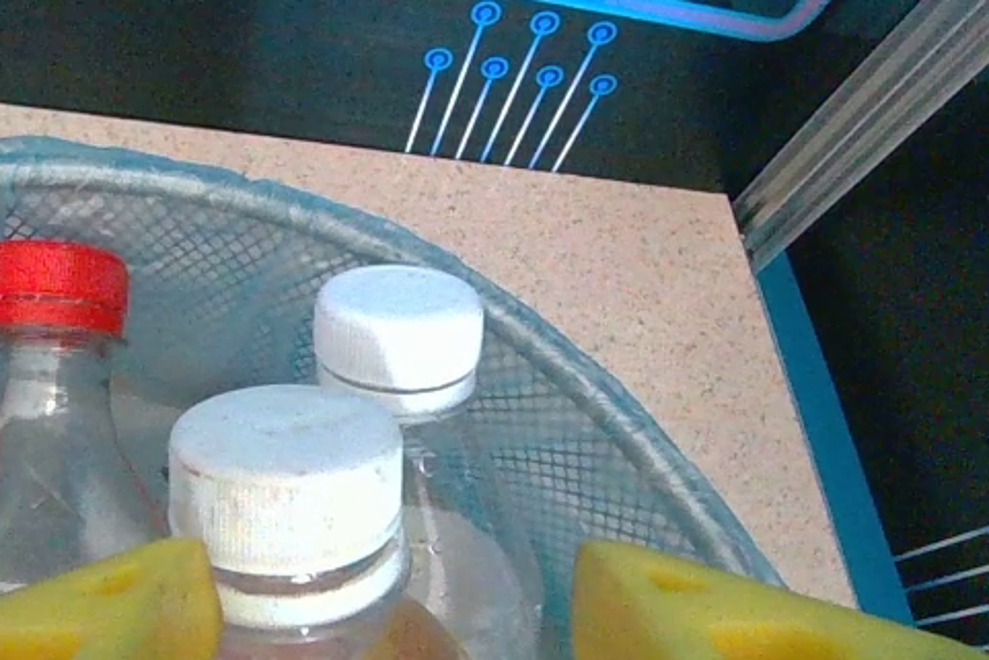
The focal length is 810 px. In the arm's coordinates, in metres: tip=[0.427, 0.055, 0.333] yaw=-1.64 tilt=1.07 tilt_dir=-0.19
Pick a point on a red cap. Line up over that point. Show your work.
Red cap: at (31, 284)
Spot straight below the gripper: (373, 603)
Offset right in the picture ≈ -0.059 m
Offset up in the picture ≈ 0.062 m
Picture right, in the arm's axes = (cos(yaw), sin(yaw)) = (cos(-1.64), sin(-1.64)) = (-0.069, -0.998)
Picture up, in the arm's axes = (-sin(yaw), cos(yaw)) = (0.998, -0.069)
Move = offset right · picture right + offset up · picture up = -0.059 · (-0.069, -0.998) + 0.062 · (0.998, -0.069) = (0.066, 0.055) m
Goal = tip + move = (0.427, 0.055) + (0.066, 0.055) = (0.493, 0.110) m
Distance to move = √(0.066² + 0.055²) = 0.086 m
Lined up before moving (within 0.02 m)? 0.086 ≥ 0.02, so no
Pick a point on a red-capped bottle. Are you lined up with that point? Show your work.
Red-capped bottle: at (31, 492)
Spot straight below the gripper: (373, 603)
Offset right in the picture ≈ -0.054 m
Offset up in the picture ≈ 0.027 m
Picture right, in the arm's axes = (cos(yaw), sin(yaw)) = (cos(-1.64), sin(-1.64)) = (-0.069, -0.998)
Picture up, in the arm's axes = (-sin(yaw), cos(yaw)) = (0.998, -0.069)
Move = offset right · picture right + offset up · picture up = -0.054 · (-0.069, -0.998) + 0.027 · (0.998, -0.069) = (0.031, 0.052) m
Goal = tip + move = (0.427, 0.055) + (0.031, 0.052) = (0.458, 0.107) m
Distance to move = √(0.031² + 0.052²) = 0.061 m
Lined up (within 0.02 m)? 0.061 ≥ 0.02, so no
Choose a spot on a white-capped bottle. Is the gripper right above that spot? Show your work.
White-capped bottle: at (397, 327)
Spot straight below the gripper: (373, 603)
Offset right in the picture ≈ 0.008 m
Offset up in the picture ≈ 0.050 m
Picture right, in the arm's axes = (cos(yaw), sin(yaw)) = (cos(-1.64), sin(-1.64)) = (-0.069, -0.998)
Picture up, in the arm's axes = (-sin(yaw), cos(yaw)) = (0.998, -0.069)
Move = offset right · picture right + offset up · picture up = 0.008 · (-0.069, -0.998) + 0.050 · (0.998, -0.069) = (0.049, -0.011) m
Goal = tip + move = (0.427, 0.055) + (0.049, -0.011) = (0.476, 0.044) m
Distance to move = √(0.049² + (-0.011)²) = 0.050 m
Lined up (within 0.02 m)? 0.050 ≥ 0.02, so no
